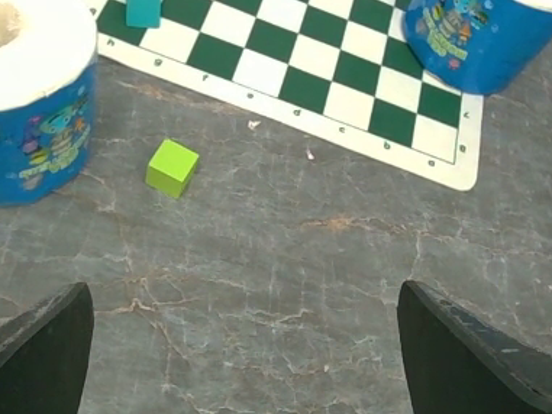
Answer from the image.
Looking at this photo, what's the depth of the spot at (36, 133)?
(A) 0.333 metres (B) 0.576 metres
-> A
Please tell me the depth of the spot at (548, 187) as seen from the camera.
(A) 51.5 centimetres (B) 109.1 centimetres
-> A
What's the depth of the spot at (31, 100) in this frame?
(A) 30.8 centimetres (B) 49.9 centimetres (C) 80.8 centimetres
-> A
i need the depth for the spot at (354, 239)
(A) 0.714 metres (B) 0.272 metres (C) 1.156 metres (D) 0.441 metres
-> D
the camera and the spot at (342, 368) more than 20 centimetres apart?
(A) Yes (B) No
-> A
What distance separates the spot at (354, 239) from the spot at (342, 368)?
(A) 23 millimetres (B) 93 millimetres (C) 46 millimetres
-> B
